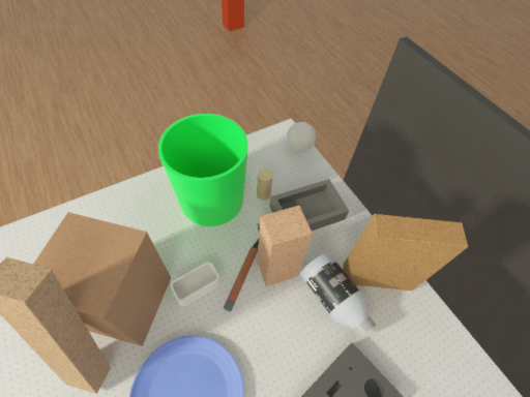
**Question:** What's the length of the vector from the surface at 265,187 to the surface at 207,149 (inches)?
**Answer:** Around 4.6 inches.

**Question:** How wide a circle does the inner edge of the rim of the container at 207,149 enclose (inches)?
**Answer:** Around 4.6 inches.

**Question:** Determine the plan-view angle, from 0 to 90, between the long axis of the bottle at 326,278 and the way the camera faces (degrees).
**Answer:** Around 38°.

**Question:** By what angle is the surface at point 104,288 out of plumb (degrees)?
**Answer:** Around 90°.

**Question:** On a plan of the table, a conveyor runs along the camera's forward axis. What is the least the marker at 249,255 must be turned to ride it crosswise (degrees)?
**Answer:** Around 69°.

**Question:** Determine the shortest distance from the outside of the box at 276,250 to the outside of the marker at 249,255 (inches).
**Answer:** Around 0.2 inches.

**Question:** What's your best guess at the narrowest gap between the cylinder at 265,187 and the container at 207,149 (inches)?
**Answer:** Around 0.8 inches.

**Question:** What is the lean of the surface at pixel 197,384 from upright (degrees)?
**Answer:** Around 90°.

